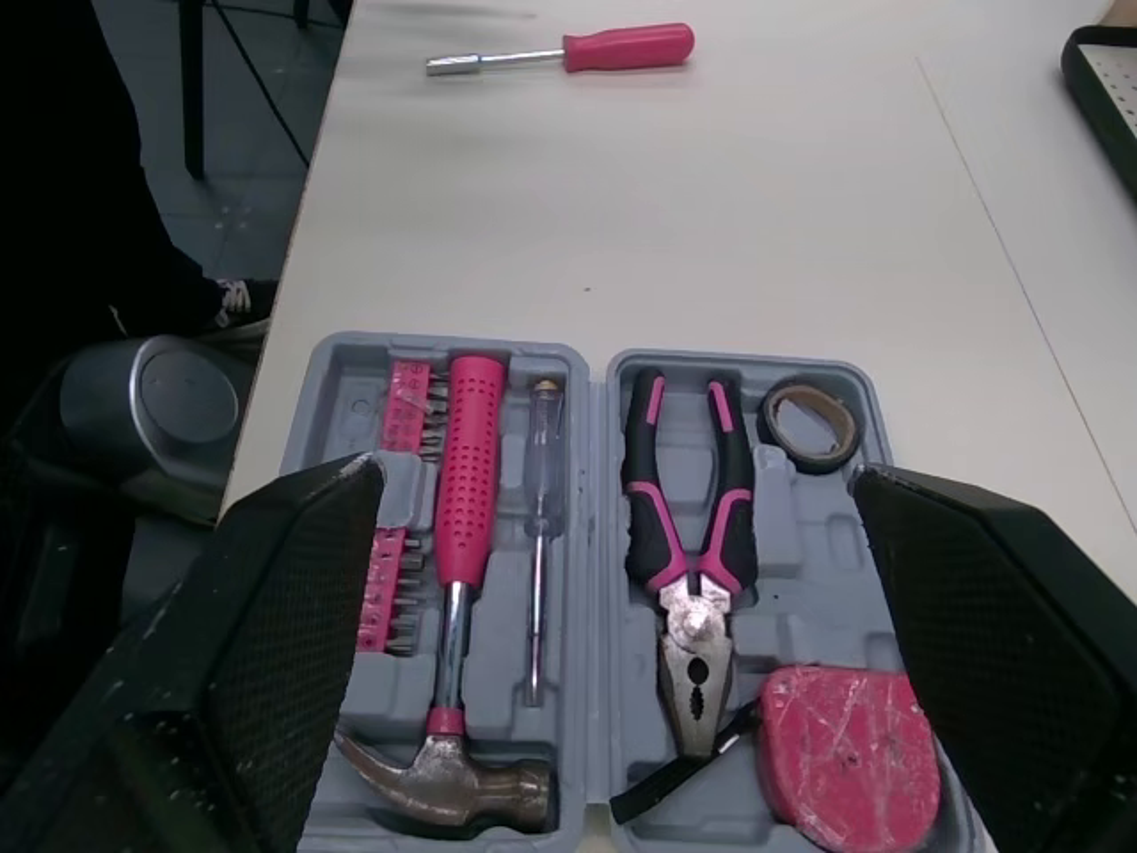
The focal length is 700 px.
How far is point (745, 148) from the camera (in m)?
0.41
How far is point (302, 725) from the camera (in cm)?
7.0
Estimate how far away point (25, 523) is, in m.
0.29
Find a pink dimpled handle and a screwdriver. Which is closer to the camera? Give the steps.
Pink dimpled handle: at (468, 487), depth ≈ 26.4 cm
Screwdriver: at (658, 45), depth ≈ 43.6 cm
Comparison: 26.4 < 43.6
Answer: pink dimpled handle
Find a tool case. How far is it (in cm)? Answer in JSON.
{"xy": [814, 608], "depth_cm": 26.0}
